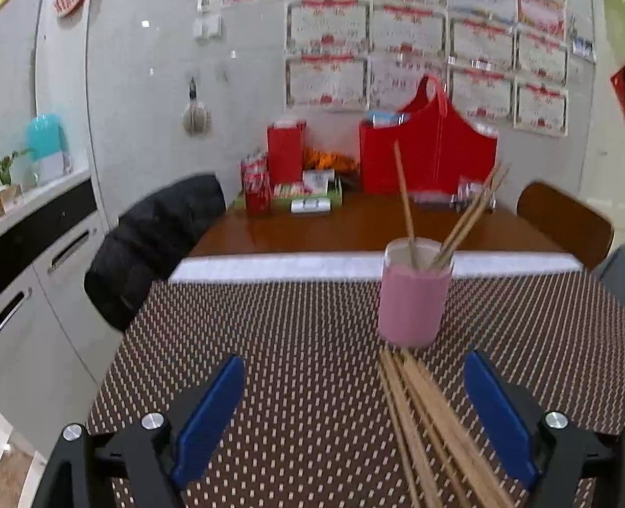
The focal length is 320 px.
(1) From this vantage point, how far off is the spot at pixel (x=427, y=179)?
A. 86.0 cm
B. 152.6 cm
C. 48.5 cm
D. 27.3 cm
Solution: A. 86.0 cm
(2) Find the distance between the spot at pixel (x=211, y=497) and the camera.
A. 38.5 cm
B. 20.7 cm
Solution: B. 20.7 cm
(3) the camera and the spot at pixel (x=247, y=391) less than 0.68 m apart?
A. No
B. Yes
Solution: B. Yes
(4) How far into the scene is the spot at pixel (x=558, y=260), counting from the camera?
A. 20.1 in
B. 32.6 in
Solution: A. 20.1 in
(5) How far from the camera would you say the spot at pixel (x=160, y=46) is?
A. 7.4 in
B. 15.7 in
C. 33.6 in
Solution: C. 33.6 in
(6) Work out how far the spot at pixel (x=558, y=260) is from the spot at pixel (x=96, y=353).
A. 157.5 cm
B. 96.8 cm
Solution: A. 157.5 cm
